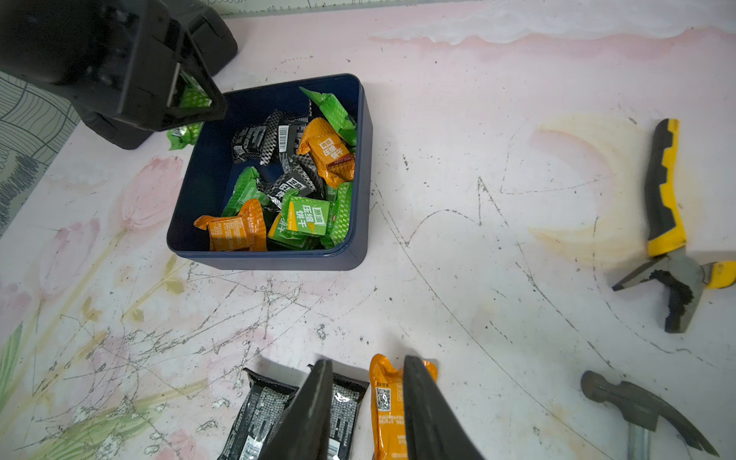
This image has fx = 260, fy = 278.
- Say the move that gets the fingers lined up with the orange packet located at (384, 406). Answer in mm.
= right 14, down 104
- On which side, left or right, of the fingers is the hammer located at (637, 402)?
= right
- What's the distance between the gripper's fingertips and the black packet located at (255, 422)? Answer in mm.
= 175
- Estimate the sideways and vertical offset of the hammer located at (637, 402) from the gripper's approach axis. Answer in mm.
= right 180, down 86
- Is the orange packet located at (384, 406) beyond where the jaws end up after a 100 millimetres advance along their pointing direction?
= No
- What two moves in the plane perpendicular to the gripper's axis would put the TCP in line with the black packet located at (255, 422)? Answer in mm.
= left 89, down 139
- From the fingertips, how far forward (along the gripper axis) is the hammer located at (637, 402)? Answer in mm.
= 43
